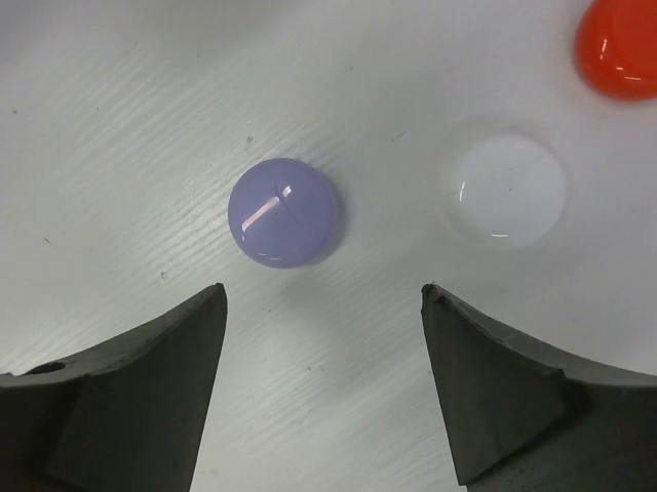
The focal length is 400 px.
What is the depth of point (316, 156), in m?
0.188
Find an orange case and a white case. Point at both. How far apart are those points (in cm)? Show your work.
Orange case: at (618, 46), depth ~ 15.3 cm
White case: at (508, 191), depth ~ 15.9 cm
Difference in the image plane ~ 6.8 cm
Depth difference = 15.9 - 15.3 = 0.6 cm
Straight-line distance = sqrt(difference in the image plane**2 + depth difference**2) = sqrt(6.8**2 + 0.6**2) = 6.8 cm
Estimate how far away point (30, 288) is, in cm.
21.0
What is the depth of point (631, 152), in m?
0.171
